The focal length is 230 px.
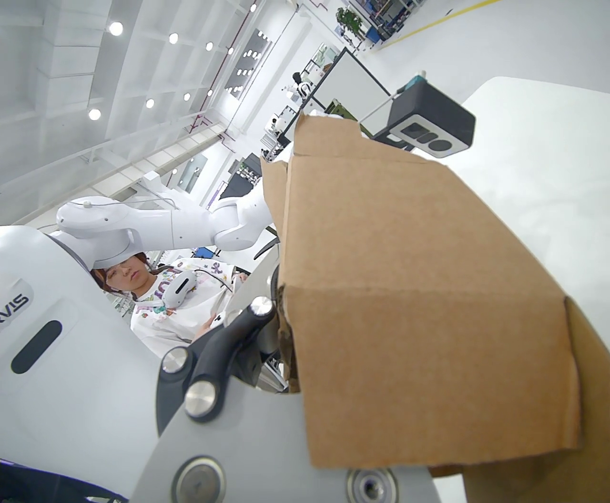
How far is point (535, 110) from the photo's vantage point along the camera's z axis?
302mm

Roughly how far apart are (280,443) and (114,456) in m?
0.459

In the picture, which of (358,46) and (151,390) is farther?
(358,46)

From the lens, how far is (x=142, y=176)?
16.103 feet

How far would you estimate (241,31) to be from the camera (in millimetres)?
5116

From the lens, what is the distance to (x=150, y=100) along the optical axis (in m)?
4.579

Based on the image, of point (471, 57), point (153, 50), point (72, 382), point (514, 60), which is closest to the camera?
point (72, 382)

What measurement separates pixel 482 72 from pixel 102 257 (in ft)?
6.644

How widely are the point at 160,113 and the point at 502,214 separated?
21.534 feet

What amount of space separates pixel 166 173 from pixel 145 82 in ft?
6.126

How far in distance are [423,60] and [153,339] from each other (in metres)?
2.897

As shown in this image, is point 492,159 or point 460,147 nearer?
point 460,147

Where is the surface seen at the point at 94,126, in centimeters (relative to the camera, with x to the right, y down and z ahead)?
(-379.5, -205.6, 398.7)

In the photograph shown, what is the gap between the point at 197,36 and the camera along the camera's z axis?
4.438 meters

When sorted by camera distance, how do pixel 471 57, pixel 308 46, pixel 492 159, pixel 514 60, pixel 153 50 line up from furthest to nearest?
pixel 308 46 → pixel 153 50 → pixel 471 57 → pixel 514 60 → pixel 492 159

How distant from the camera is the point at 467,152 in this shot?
38.3 centimetres

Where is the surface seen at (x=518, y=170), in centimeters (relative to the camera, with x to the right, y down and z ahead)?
(30.0, -9.1, 28.6)

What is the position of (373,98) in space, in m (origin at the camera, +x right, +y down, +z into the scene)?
(0.459, -0.851, 1.359)

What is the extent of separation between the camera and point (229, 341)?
7.1 cm

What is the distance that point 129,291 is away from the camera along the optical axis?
854 millimetres

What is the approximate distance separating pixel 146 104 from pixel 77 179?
2025 millimetres

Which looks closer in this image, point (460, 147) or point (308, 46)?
point (460, 147)

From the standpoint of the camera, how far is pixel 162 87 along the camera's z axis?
467.6 centimetres
